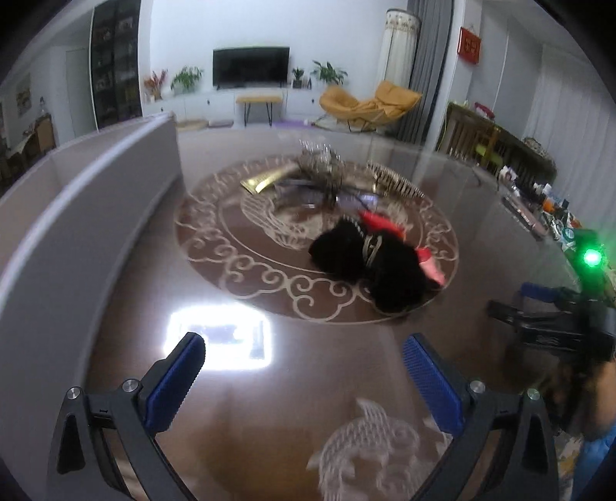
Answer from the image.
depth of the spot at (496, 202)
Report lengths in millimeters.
402 mm or so.

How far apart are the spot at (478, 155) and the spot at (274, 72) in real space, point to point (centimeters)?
About 249.6 cm, straight-line.

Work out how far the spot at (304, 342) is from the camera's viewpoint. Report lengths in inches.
I'd say 6.9 in.

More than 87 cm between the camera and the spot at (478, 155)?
Yep.

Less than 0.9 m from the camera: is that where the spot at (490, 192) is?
Yep.

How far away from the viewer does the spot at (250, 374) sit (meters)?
Maybe 0.153 m.

